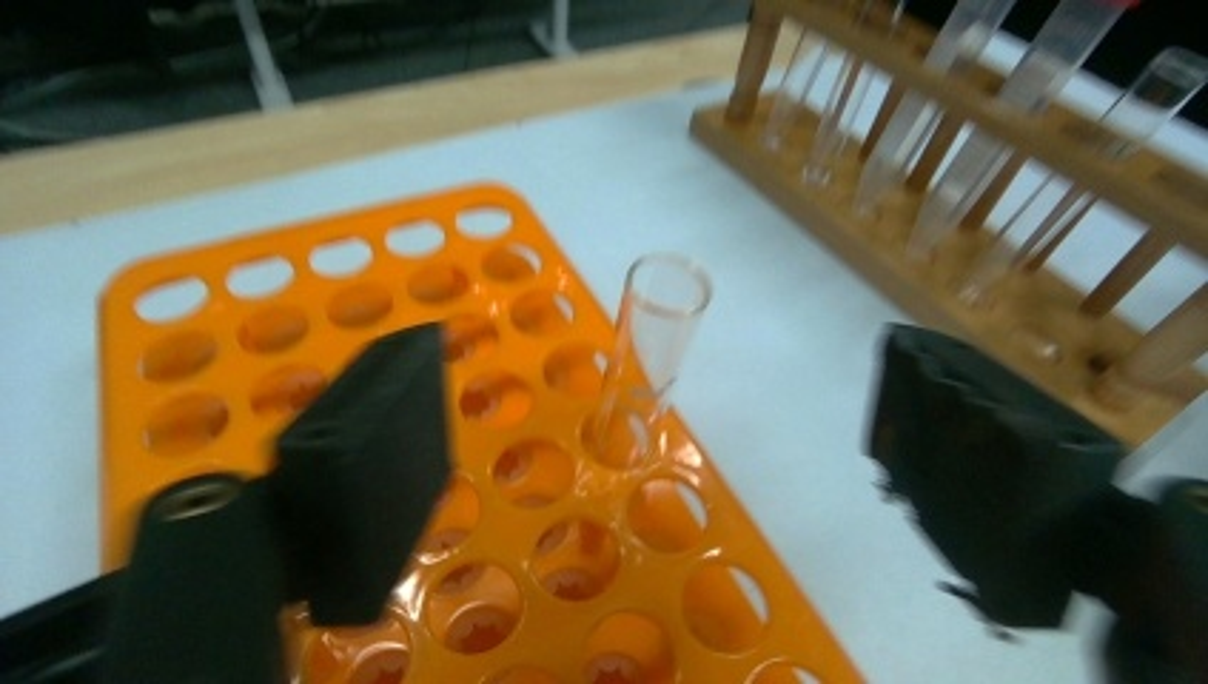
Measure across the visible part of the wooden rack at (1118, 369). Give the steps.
True span ~ 8.2 cm
Edge pixels: (912, 311), (1027, 114)
Span in the image = sqrt((1027 - 912)**2 + (311 - 114)**2) = 228 px
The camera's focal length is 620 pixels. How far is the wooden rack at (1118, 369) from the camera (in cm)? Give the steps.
Depth = focal length * true span / span in the image = 620 * 8.2 / 228 = 22.3 cm
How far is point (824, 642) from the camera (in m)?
0.123
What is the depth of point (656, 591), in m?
0.127
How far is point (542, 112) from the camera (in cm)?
37.8
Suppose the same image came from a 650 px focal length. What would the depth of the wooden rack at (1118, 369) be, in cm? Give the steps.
Depth = focal length * true span / span in the image = 650 * 8.2 / 228 = 23.4 cm
